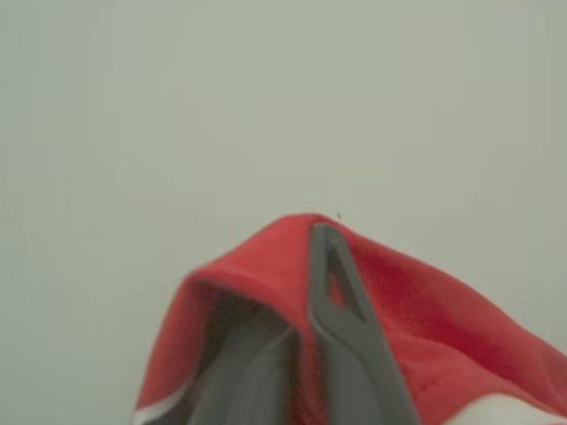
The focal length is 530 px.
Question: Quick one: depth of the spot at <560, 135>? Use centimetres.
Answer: 48.5 cm

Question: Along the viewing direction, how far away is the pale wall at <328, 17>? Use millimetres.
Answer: 494 mm

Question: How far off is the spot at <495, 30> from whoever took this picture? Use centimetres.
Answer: 48.0 cm

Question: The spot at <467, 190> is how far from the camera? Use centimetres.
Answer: 50.3 cm

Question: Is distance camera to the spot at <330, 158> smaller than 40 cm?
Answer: no

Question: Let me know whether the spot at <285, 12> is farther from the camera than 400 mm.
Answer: yes

